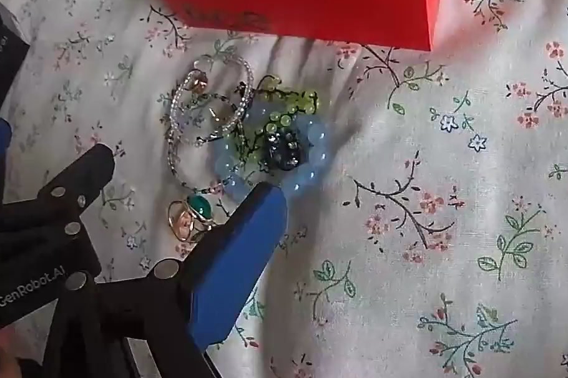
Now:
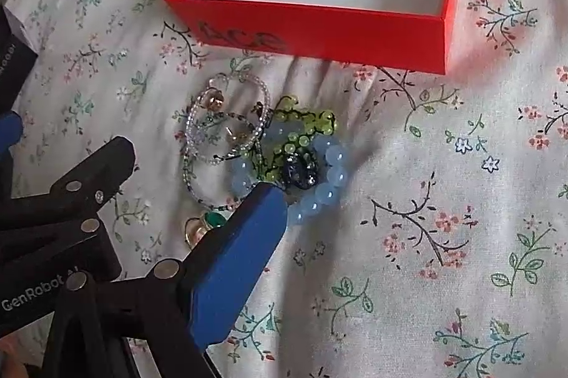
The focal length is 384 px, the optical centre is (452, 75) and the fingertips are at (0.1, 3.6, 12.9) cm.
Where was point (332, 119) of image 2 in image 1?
[314, 98]
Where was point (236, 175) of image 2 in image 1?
[219, 157]
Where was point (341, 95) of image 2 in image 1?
[325, 74]
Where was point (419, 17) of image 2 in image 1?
out of view
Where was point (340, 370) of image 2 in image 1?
[323, 357]
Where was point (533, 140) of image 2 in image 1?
[522, 117]
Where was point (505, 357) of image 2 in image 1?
[494, 345]
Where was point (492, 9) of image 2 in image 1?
out of view
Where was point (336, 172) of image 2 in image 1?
[318, 152]
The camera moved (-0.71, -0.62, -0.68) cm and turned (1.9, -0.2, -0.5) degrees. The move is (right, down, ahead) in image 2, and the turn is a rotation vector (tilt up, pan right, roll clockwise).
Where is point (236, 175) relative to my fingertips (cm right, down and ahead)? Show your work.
Match in image 1: (219, 157)
Lens distortion: too large to triangulate
Depth ≈ 19.5 cm
Right of the camera ≈ -12.7 cm
Down from the camera ≈ 5.9 cm
From the fingertips = (right, down, depth) - fingertips = (-12.7, 5.9, 19.5) - (0.1, 3.6, 12.9) = (-12.8, 2.3, 6.6) cm
Between the fingers? no
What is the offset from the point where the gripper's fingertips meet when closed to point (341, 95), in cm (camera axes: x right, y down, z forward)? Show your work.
Match in image 1: (325, 74)
Lens distortion: too large to triangulate
Depth ≈ 22.0 cm
Right of the camera ≈ -6.5 cm
Down from the camera ≈ 1.2 cm
From the fingertips = (right, down, depth) - fingertips = (-6.5, 1.2, 22.0) - (0.1, 3.6, 12.9) = (-6.6, -2.4, 9.1) cm
Between the fingers? no
